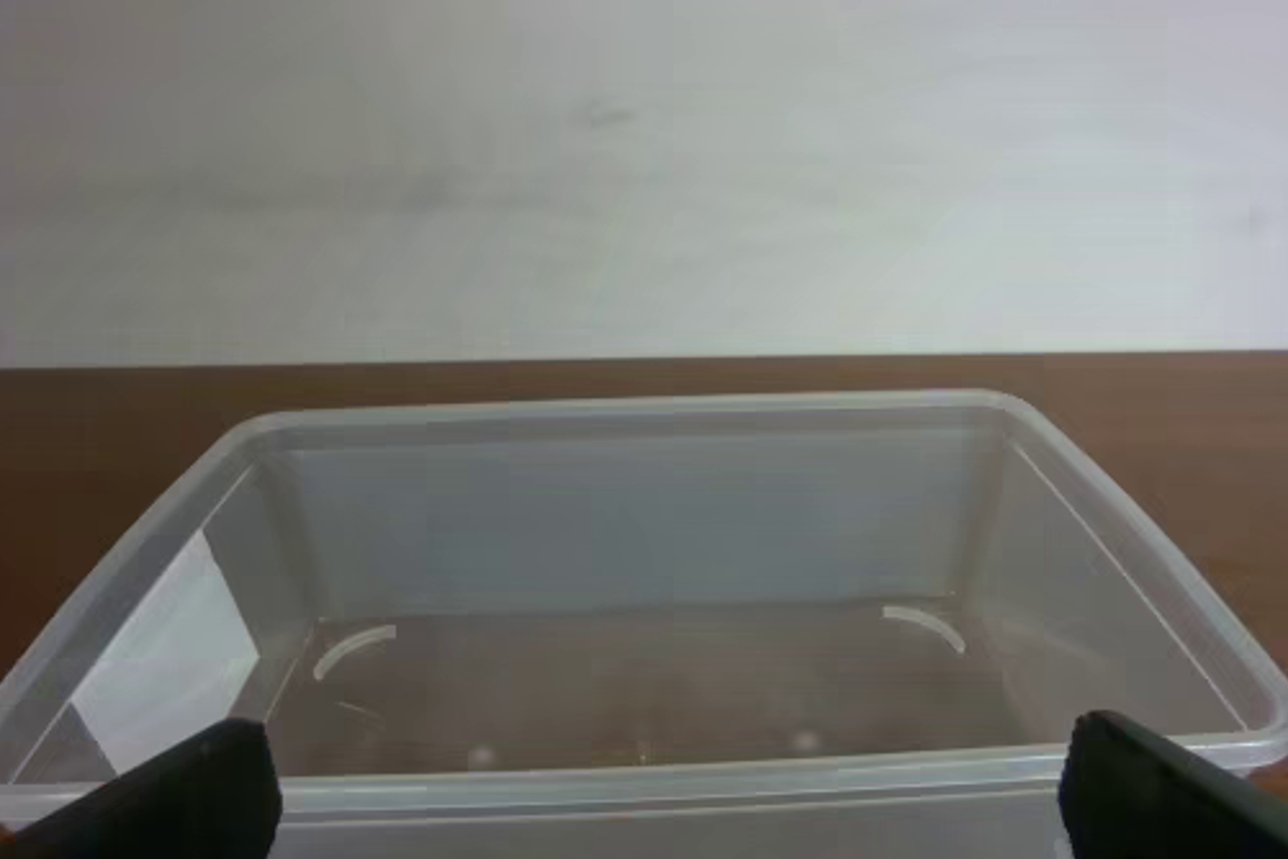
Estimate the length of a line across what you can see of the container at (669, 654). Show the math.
Real span ≈ 31.8 cm
Opposite edges: (21, 658), (1268, 658)
Span in the image = 1268 - 21 = 1247 px
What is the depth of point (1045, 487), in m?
0.307
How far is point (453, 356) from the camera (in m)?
0.626
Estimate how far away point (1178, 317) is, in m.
0.619
